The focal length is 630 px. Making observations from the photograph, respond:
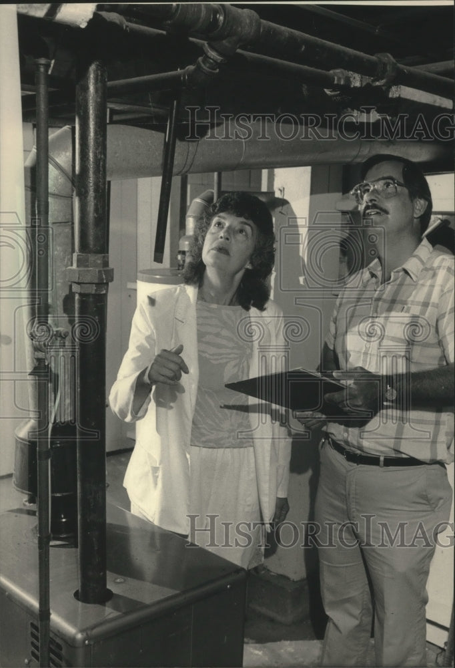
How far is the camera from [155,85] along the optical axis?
5.15 feet

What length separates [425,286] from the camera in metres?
1.77

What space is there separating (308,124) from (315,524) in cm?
135

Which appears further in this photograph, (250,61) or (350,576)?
(350,576)

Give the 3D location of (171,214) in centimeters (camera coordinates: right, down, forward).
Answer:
(-21, -46, 241)

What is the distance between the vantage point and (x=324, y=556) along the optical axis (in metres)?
2.01

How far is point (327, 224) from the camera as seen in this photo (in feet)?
8.14

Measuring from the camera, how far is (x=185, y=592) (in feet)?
4.69

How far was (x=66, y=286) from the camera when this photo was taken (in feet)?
5.10

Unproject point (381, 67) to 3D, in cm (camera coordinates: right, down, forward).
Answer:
(39, -67, 159)

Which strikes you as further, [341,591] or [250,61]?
[341,591]

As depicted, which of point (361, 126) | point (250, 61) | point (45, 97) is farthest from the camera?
point (361, 126)

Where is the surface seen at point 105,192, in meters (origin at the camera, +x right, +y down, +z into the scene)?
(-0.25, -0.29, 1.28)

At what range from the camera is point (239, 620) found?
1541 millimetres

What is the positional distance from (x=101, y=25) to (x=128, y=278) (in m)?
1.20

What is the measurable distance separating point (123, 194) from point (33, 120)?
393mm

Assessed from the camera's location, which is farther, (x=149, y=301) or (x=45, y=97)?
(x=149, y=301)

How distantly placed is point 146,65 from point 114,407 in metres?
0.98

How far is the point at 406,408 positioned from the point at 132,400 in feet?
2.54

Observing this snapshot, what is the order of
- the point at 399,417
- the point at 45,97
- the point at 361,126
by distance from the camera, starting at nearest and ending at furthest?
1. the point at 45,97
2. the point at 399,417
3. the point at 361,126

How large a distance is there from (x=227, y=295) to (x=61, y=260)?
0.61 m

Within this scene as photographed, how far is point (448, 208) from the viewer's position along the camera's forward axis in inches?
89.7

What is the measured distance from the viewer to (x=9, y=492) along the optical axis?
1.66 metres
